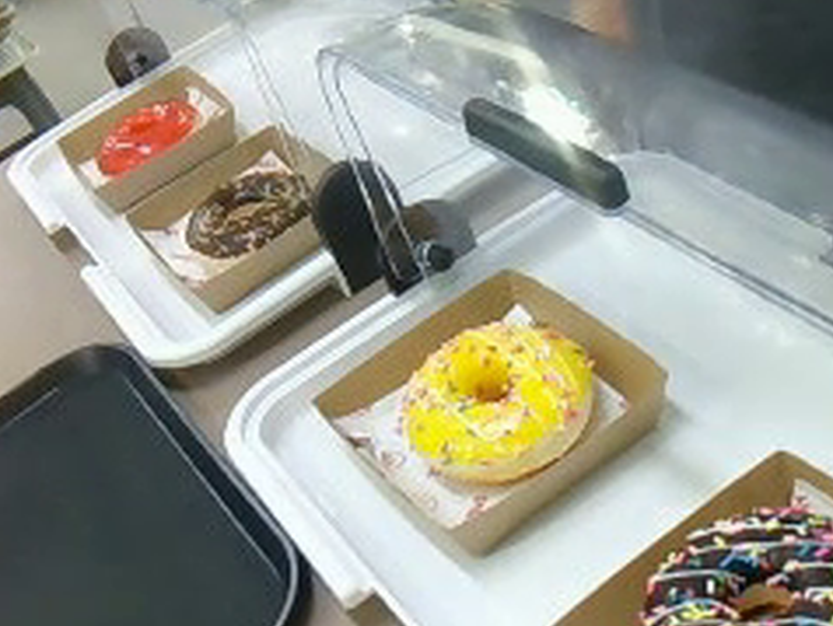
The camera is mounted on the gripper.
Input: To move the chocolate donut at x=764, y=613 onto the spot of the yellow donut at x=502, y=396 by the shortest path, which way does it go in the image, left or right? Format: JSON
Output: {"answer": "left"}
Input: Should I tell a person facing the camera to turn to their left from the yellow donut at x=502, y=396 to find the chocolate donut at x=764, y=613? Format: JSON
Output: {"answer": "yes"}
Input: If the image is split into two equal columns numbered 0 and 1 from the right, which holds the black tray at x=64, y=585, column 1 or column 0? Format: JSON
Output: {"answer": "column 1"}
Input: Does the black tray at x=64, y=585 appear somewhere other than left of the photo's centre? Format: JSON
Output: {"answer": "no"}
